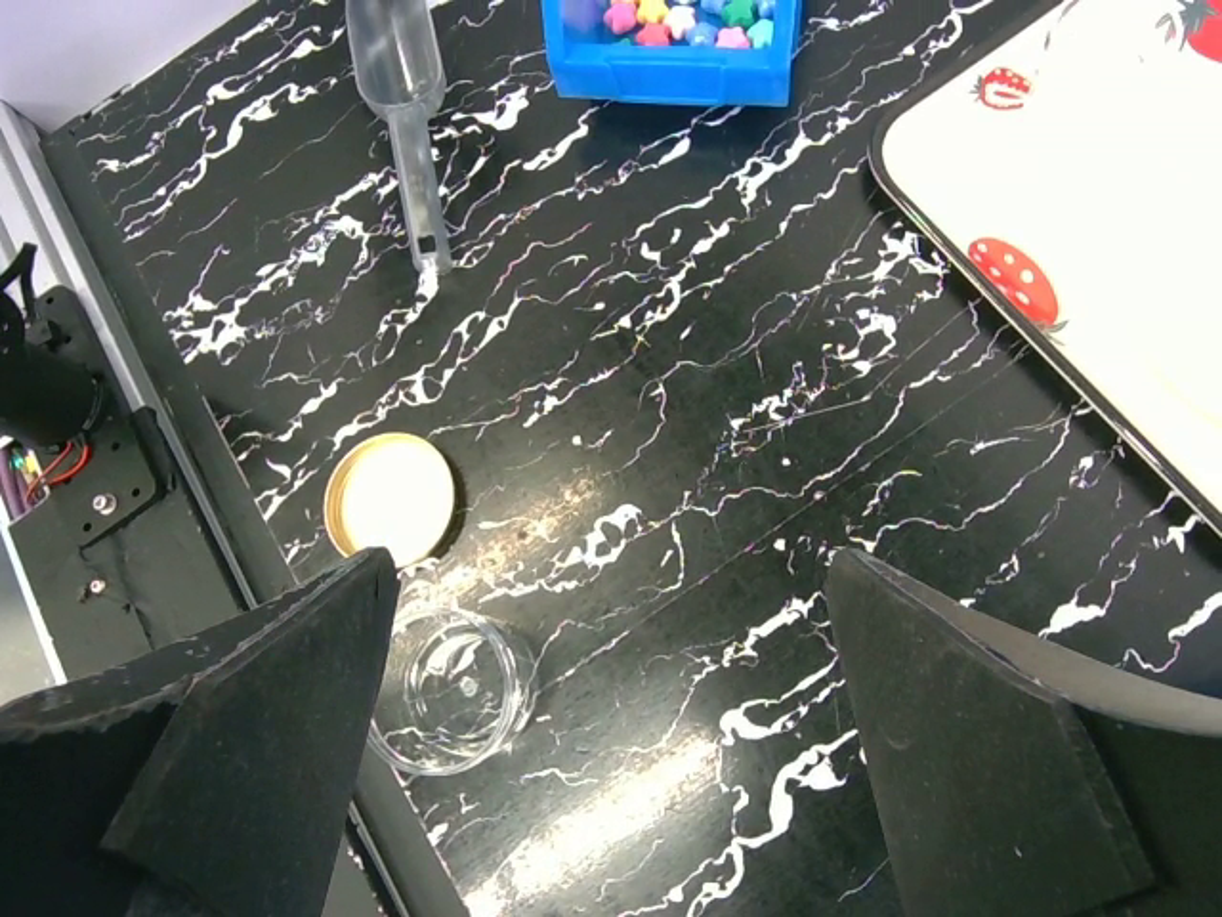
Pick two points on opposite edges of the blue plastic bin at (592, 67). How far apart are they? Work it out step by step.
Actual size ≈ 15.2 cm
Edge pixels: (547, 53), (793, 53)
Size in the image = 793 - 547 = 246 px
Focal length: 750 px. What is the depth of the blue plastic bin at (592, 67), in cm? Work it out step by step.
Distance = focal length · actual size / size in the image = 750 · 15.2 / 246 = 46.3 cm
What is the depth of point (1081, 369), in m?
0.41
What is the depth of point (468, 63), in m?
0.55
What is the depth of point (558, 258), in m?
0.50
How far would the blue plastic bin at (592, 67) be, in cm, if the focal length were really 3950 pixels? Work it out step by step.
Distance = focal length · actual size / size in the image = 3950 · 15.2 / 246 = 244.1 cm
